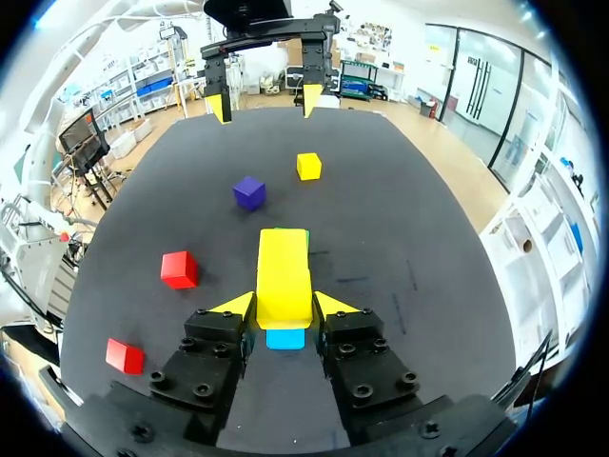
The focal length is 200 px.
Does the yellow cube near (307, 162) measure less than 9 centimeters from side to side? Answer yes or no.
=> Yes
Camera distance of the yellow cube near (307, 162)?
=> I'd say 29.2 centimeters.
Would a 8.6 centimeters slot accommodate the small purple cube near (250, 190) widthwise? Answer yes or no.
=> Yes
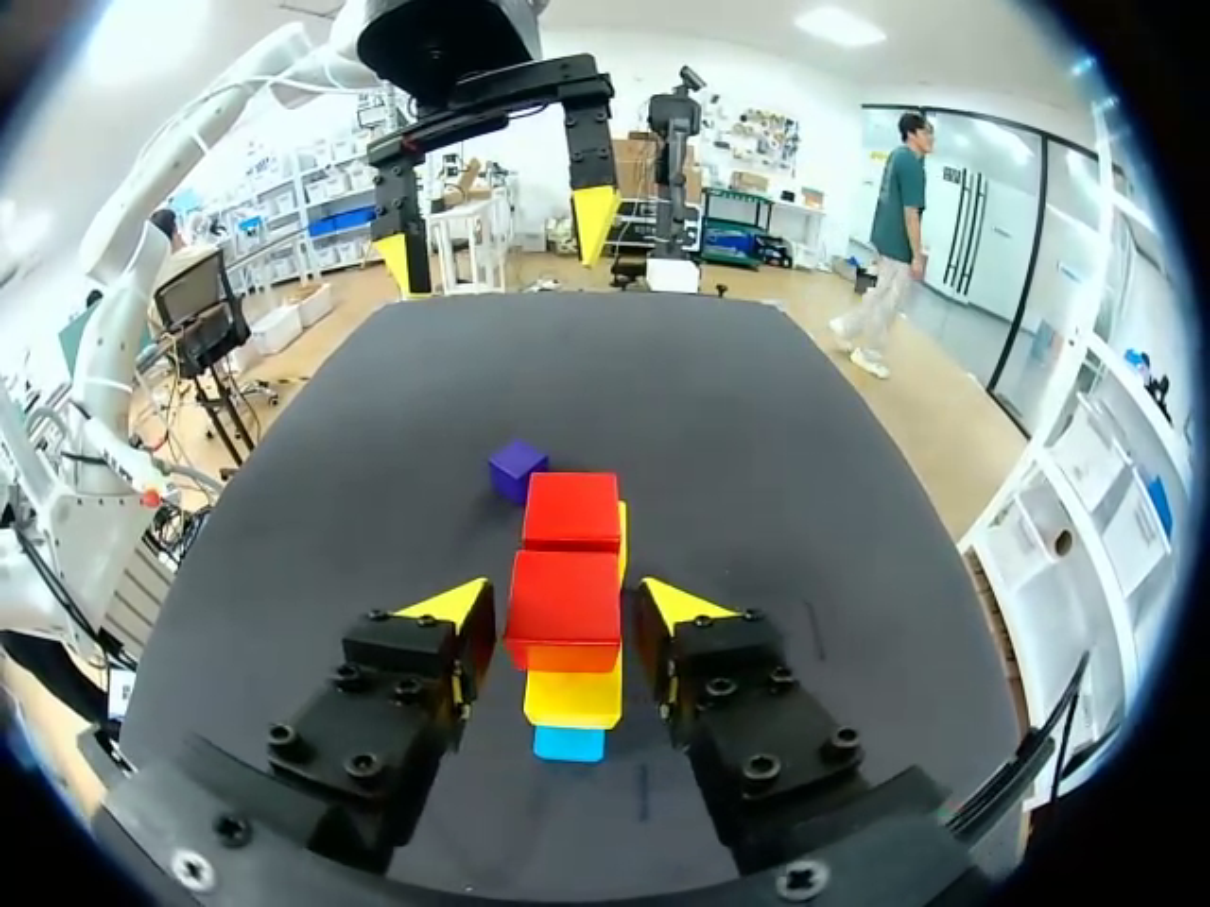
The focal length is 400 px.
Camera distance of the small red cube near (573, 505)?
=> I'd say 12.9 centimeters.
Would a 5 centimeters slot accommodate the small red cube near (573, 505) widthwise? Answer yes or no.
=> Yes
